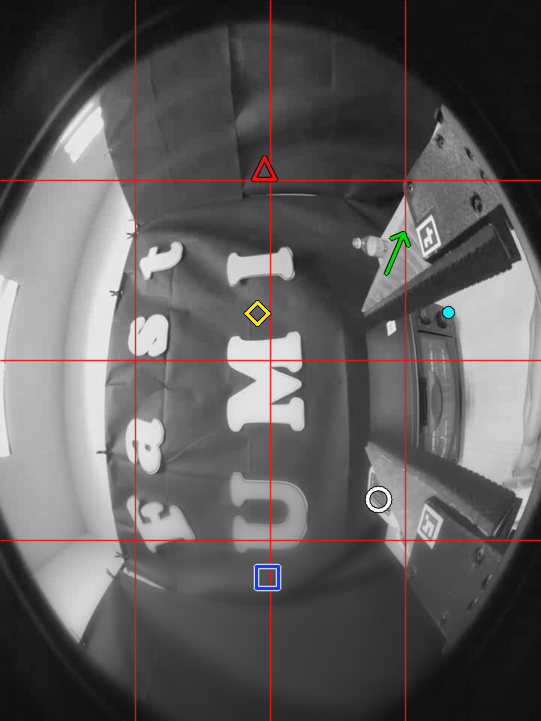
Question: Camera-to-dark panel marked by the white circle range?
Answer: It's roughly 477 mm from the lens.

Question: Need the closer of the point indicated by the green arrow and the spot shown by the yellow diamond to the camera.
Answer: The point indicated by the green arrow is closer.

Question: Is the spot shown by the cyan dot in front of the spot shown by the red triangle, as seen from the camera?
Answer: yes

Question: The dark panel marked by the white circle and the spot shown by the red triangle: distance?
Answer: I get 1273 mm.

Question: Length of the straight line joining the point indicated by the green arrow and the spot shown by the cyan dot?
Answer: About 420 mm apart.

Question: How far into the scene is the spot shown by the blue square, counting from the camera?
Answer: Maybe 627 mm.

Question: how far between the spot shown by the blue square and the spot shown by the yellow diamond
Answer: It comes to 982 mm.

